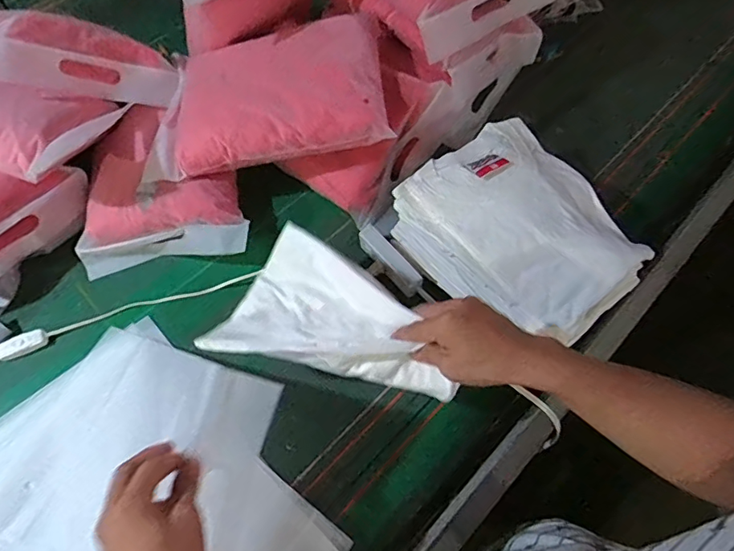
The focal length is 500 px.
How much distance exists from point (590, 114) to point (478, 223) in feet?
1.560

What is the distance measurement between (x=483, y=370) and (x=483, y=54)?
52.9 cm

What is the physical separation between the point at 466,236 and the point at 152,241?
0.422 m

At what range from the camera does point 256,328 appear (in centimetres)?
56.7

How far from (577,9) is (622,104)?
0.255 meters

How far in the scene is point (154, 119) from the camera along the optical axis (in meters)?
0.724

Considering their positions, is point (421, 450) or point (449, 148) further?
point (449, 148)

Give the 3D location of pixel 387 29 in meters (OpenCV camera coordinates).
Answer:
(0.030, -0.366, 0.747)

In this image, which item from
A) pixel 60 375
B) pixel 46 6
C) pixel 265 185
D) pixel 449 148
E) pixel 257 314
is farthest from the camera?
pixel 46 6

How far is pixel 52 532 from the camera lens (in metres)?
0.546

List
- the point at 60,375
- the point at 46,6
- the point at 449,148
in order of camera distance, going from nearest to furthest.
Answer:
1. the point at 60,375
2. the point at 449,148
3. the point at 46,6

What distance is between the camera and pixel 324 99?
2.150ft

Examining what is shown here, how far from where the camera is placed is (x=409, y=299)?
0.702 m

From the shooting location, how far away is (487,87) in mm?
835

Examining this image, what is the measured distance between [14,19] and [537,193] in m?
0.682

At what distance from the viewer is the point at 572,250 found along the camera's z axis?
1.971ft

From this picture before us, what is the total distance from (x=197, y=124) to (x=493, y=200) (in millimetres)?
411

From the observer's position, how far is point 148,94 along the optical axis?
0.719 meters

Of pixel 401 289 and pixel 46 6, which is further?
pixel 46 6

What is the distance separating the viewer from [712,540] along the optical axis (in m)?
0.329

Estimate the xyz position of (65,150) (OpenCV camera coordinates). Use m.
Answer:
(-0.369, -0.153, 0.614)

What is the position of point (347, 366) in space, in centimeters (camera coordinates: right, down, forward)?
(-2.1, 9.5, 52.3)

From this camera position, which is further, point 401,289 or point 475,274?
point 401,289
